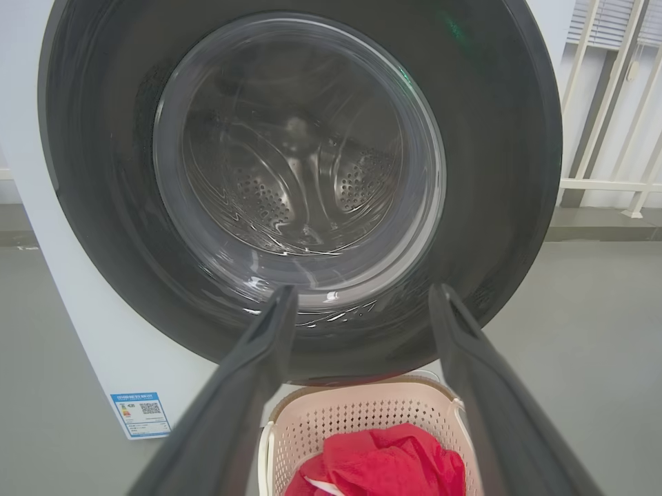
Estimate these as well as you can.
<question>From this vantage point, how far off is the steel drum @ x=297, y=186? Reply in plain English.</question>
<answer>The distance between the lens and the steel drum @ x=297, y=186 is 41.9 centimeters.</answer>
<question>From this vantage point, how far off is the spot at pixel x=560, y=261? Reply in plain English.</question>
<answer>The distance between the lens and the spot at pixel x=560, y=261 is 112.0 centimeters.</answer>
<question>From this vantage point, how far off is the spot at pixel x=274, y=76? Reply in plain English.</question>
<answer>The distance between the lens and the spot at pixel x=274, y=76 is 34.4 centimeters.</answer>
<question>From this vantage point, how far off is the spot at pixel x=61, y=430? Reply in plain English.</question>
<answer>The distance between the lens and the spot at pixel x=61, y=430 is 59.5 centimeters.</answer>
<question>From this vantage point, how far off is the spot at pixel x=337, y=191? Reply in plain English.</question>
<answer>The distance between the lens and the spot at pixel x=337, y=191 is 42.0 centimeters.</answer>
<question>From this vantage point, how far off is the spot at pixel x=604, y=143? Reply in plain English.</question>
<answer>The distance between the lens and the spot at pixel x=604, y=143 is 128.8 centimeters.</answer>
